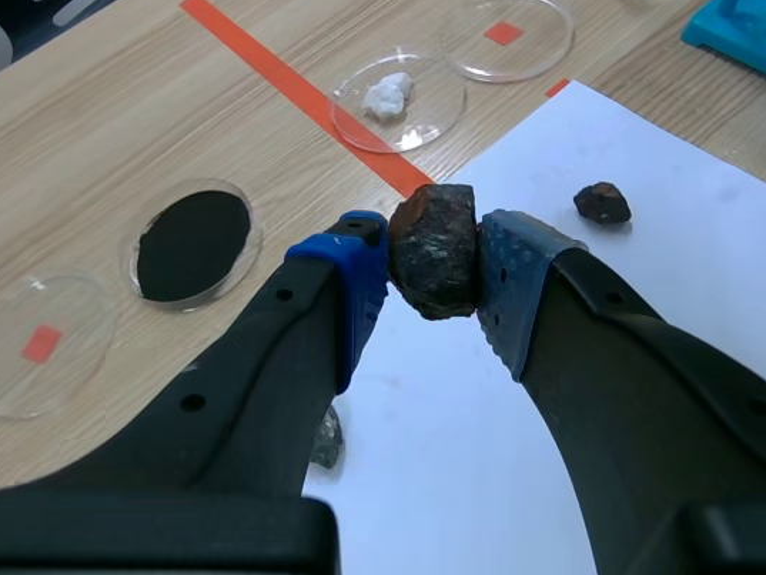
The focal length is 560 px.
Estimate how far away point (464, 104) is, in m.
0.363
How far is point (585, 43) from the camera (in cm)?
37.2
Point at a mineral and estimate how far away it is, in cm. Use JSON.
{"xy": [435, 250], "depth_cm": 13.9}
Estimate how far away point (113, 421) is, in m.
0.291
